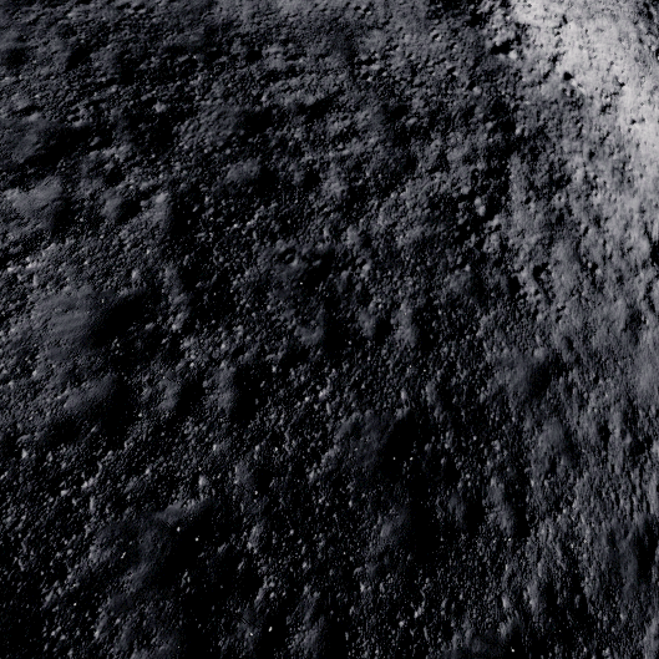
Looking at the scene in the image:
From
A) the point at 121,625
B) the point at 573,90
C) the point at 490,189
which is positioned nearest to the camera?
the point at 121,625

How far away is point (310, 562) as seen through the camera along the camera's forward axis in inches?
262

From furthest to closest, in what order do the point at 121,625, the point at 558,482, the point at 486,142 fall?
the point at 486,142, the point at 558,482, the point at 121,625

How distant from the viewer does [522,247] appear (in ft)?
36.4

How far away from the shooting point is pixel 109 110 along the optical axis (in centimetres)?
902

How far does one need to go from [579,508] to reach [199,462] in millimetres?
7812

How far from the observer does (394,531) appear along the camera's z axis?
7164 mm

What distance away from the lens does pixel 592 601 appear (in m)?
7.57

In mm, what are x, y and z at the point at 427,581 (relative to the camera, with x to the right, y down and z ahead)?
(1751, 4468, 6966)

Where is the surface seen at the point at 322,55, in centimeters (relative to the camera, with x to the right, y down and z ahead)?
(-20, -784, 1157)

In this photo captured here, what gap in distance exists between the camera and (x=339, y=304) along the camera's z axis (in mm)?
8720

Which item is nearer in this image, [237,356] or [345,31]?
[237,356]

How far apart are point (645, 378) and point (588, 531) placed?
15.9 ft

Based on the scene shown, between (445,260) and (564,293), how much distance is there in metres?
3.75

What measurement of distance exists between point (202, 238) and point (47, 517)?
560 cm

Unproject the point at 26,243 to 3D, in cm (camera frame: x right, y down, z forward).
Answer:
(-564, -160, 756)

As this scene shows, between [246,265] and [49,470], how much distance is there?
4.96m

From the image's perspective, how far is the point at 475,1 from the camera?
15.9 metres

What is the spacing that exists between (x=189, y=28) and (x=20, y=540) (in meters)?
11.9

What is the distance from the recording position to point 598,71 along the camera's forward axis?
720 inches

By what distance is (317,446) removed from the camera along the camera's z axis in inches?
293

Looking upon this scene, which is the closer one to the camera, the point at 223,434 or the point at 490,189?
the point at 223,434

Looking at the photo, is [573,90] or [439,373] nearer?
[439,373]
